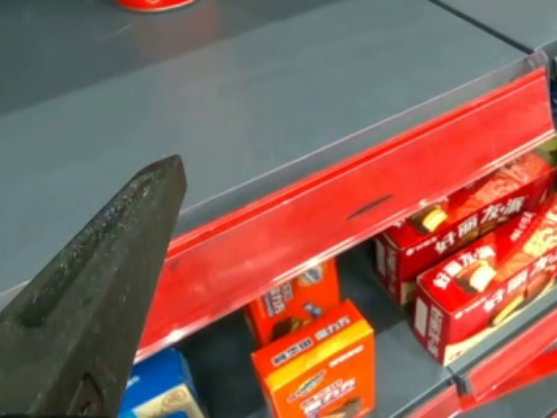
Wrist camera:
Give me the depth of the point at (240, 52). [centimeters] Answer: 30.9cm
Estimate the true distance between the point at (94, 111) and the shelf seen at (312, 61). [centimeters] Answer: 12.0cm
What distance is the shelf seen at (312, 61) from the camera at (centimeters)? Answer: 29.1cm
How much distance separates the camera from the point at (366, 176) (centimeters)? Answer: 24.3cm
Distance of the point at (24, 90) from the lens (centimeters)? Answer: 31.3cm
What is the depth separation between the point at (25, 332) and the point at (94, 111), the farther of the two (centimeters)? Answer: 20.7cm
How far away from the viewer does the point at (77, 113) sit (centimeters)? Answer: 28.9cm
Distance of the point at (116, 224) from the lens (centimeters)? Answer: 10.2cm
